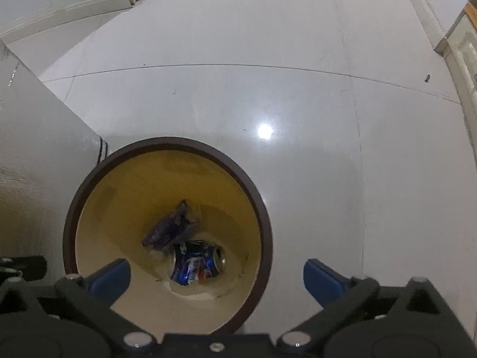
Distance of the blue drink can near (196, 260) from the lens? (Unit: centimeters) 48.5 centimetres
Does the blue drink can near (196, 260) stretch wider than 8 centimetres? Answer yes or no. yes
